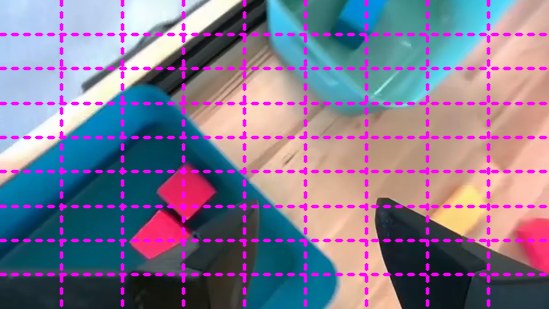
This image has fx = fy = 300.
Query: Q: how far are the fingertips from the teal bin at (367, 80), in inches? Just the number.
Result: 8.1
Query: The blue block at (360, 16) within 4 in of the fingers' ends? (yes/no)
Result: No
